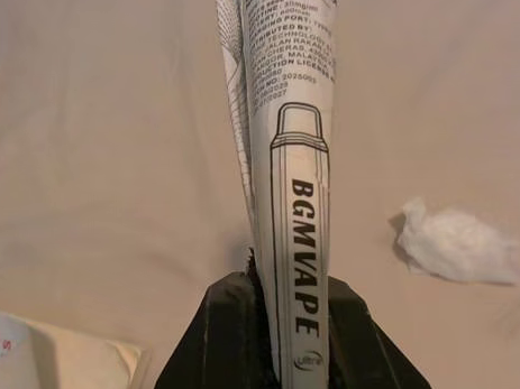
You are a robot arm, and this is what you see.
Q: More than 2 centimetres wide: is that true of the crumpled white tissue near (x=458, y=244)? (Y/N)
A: Y
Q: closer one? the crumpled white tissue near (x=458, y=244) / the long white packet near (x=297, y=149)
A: The long white packet is in front.
